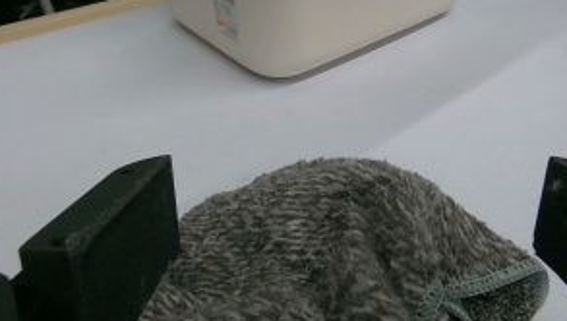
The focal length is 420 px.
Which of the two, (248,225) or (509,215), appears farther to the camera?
(509,215)

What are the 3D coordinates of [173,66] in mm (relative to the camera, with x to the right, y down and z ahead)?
(-85, -73, 332)

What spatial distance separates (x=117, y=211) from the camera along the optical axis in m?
0.072

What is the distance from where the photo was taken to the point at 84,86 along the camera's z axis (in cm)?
31.4

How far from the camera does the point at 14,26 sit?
1.297 ft

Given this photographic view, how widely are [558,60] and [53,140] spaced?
1.272ft

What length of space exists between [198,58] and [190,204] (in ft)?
0.511

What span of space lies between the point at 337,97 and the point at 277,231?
0.548 feet

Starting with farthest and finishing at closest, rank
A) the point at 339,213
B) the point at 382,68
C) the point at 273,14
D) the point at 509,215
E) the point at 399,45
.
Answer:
the point at 399,45
the point at 382,68
the point at 273,14
the point at 509,215
the point at 339,213

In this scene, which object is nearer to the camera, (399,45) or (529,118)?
(529,118)

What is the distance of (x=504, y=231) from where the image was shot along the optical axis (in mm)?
208

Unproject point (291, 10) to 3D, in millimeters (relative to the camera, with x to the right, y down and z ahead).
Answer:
(5, -96, 267)

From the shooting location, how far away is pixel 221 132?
272mm

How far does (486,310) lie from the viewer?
0.519 feet

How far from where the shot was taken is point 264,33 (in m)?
0.280

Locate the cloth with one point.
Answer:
(335, 271)

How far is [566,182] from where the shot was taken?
0.276ft

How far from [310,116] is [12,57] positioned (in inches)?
9.70
